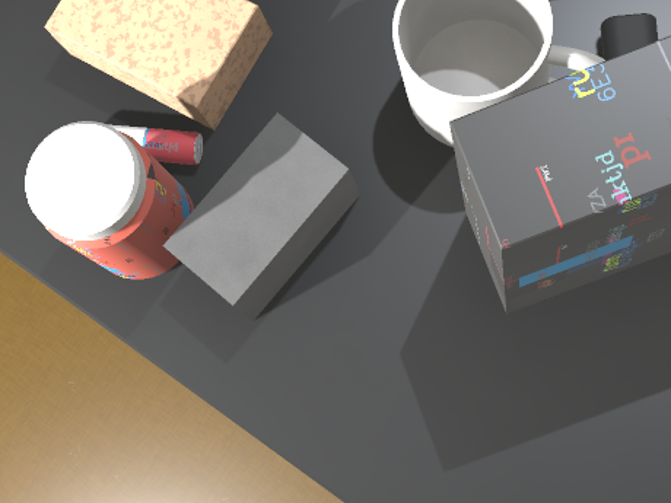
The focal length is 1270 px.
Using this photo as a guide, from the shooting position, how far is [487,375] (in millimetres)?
668

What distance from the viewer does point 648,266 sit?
667 mm

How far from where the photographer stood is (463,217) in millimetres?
687

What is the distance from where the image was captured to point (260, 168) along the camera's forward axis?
656mm

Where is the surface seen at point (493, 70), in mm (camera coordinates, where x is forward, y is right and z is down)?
(697, 87, -99)

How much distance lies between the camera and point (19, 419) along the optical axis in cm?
141.2

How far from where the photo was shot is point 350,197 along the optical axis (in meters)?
0.69

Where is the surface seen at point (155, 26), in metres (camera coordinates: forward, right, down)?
(0.690, -0.098, -0.122)

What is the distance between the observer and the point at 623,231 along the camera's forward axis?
22.30 inches

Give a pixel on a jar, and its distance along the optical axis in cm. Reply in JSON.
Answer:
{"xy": [107, 199], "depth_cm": 60.5}

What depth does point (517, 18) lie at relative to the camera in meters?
0.68
